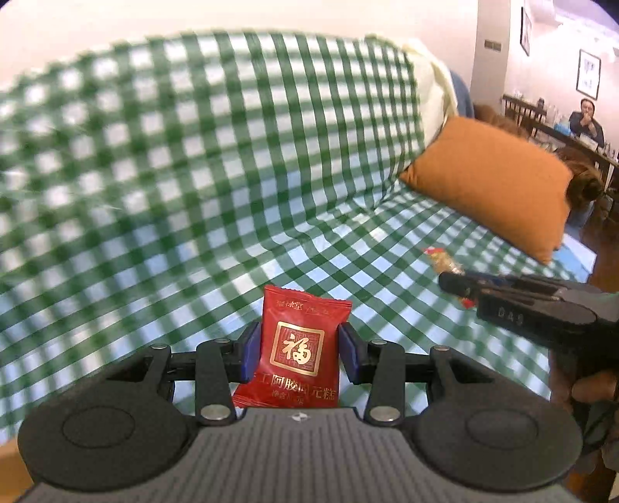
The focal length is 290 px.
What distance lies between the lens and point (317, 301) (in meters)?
0.16

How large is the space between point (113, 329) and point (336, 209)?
20.85 inches

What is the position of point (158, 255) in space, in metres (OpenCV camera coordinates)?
(-0.244, -0.006, 0.450)

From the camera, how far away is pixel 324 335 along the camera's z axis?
151 mm

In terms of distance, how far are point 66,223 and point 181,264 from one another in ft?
0.72

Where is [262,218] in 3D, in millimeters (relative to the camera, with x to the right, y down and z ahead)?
(-78, -80, 561)

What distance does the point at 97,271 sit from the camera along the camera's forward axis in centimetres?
38.2

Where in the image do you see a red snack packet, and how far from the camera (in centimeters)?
[300,354], 14.4 centimeters

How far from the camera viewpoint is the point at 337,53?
0.54m

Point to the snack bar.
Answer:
(445, 263)

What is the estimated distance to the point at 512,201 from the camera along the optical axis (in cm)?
61.3

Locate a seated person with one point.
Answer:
[586, 124]

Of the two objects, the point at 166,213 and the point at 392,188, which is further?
the point at 392,188

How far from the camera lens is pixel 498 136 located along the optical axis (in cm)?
70.6

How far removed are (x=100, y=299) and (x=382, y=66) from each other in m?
0.85

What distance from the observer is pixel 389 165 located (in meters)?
0.73

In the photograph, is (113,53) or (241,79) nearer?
(113,53)

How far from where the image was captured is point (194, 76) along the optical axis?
15.15 inches

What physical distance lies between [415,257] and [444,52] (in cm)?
114.3

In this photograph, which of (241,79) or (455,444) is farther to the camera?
(241,79)
